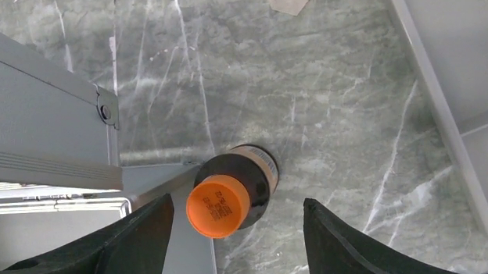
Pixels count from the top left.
Only counting the approach direction, the orange cap is forward of the fingertip plane by 0.3 inches.
The side-to-side move that centers the gripper on the orange cap is 0.3 inches left.
The distance separating the shallow grey divided tray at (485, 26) from the fingertips is 7.9 inches.
